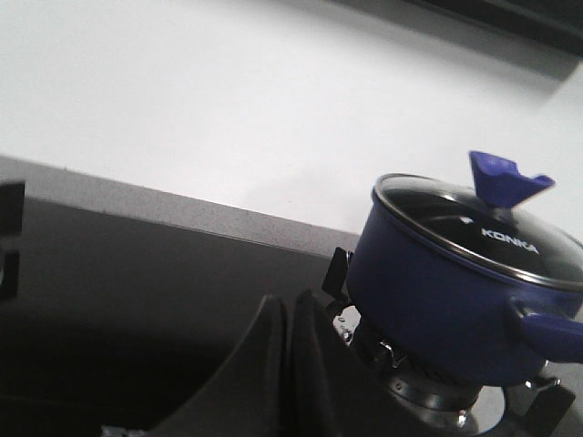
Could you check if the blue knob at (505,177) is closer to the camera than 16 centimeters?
no
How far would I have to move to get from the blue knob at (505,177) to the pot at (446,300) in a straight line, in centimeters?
about 9.6 centimeters
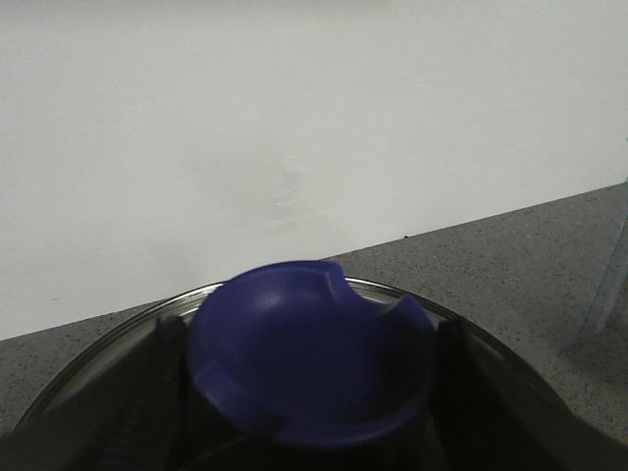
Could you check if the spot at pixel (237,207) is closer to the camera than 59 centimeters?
yes
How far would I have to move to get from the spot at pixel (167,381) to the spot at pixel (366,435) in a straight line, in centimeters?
about 4.0 centimeters
